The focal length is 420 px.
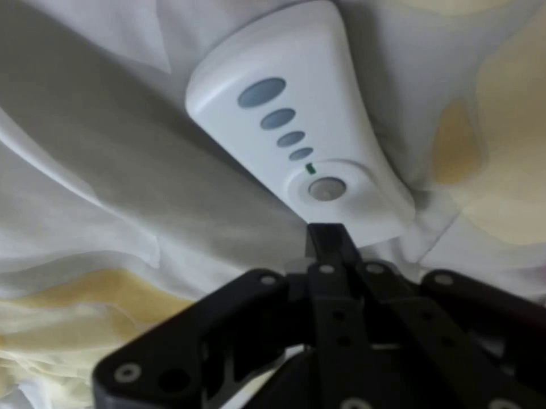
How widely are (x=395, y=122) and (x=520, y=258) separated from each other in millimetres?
131

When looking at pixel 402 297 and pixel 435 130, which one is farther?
pixel 435 130

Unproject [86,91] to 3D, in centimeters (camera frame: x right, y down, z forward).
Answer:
(-7.1, -4.3, 15.5)

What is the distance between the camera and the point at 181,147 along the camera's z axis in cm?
17.7

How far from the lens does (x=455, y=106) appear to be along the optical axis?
167 millimetres

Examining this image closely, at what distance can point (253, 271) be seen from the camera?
12.2cm

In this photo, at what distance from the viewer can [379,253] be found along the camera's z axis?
0.249 meters

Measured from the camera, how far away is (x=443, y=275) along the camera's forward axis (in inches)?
4.88

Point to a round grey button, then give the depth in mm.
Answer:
(327, 190), 174 mm

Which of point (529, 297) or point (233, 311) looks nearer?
point (233, 311)

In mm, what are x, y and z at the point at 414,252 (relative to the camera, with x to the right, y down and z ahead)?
(82, 28, 248)

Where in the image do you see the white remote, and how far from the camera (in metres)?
(330, 113), 0.147 metres

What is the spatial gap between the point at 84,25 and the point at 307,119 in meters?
0.083

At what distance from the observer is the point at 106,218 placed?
7.20 inches

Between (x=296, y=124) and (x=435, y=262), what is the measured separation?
0.492 feet

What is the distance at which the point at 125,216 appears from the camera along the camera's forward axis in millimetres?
164

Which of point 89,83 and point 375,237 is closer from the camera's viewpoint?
point 89,83

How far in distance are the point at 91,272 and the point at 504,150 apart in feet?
0.700

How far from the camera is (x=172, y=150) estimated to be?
0.174 m
